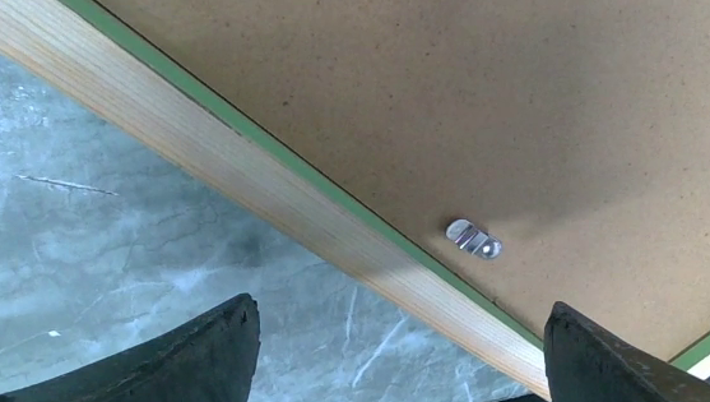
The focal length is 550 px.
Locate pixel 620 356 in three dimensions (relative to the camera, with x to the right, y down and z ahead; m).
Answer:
(0.048, 0.028, 0.093)

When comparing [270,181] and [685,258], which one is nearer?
[270,181]

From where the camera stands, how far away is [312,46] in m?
0.129

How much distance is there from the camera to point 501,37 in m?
0.135

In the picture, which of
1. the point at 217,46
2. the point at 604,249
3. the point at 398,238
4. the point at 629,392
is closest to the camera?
the point at 629,392

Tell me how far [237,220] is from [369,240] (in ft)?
0.122

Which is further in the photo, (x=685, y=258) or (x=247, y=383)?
(x=685, y=258)

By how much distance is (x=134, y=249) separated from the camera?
0.513 ft

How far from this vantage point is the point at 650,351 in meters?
0.211

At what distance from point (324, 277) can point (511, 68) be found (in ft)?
0.274

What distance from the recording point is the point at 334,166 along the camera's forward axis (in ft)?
0.474

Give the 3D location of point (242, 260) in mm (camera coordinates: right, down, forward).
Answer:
(-32, 18, 165)

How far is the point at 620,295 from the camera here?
19.0 cm

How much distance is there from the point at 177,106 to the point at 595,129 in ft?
0.362

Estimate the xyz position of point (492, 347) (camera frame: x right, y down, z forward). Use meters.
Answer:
(0.047, 0.050, 0.179)

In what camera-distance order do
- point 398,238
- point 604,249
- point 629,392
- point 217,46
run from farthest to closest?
point 604,249
point 398,238
point 217,46
point 629,392

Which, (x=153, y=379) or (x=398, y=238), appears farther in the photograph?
(x=398, y=238)

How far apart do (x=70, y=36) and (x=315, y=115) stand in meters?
0.051

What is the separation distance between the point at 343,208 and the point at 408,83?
0.035 m

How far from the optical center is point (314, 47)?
0.423 feet

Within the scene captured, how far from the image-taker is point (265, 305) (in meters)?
0.175

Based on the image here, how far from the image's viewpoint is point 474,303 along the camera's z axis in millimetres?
167

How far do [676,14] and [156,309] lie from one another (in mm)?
167
